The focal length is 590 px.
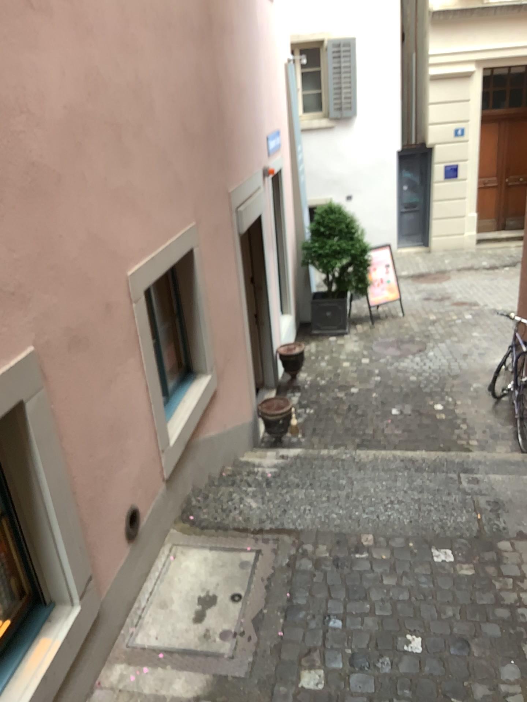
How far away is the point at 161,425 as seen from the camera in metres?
3.36

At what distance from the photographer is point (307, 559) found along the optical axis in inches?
122

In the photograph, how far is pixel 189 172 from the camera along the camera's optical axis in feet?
12.9

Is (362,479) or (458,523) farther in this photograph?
(362,479)

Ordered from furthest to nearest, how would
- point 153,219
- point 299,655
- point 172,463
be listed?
point 172,463, point 153,219, point 299,655

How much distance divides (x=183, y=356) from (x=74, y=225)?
1.65 meters

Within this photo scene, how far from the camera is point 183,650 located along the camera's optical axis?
2.64 m

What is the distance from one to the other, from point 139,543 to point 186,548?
303 millimetres

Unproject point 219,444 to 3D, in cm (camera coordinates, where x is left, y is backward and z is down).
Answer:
(34, -468, 80)

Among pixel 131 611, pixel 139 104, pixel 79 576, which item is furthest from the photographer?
pixel 139 104

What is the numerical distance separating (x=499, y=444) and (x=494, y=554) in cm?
192

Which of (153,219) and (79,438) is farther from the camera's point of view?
(153,219)

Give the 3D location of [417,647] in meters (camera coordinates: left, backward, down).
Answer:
(-0.67, -2.54, 1.31)

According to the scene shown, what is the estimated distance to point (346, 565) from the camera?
303 centimetres

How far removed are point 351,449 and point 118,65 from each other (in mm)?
3379

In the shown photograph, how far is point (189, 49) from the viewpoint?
13.2 ft

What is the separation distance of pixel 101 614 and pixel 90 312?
129 centimetres

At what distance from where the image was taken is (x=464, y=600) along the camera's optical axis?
2758mm

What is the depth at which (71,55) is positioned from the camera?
94.4 inches

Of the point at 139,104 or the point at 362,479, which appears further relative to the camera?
the point at 362,479

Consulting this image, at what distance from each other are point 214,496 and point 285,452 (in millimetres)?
1318

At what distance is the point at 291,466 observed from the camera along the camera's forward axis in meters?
4.47

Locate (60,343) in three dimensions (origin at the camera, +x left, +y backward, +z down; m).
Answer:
(0.78, -2.27, 0.00)
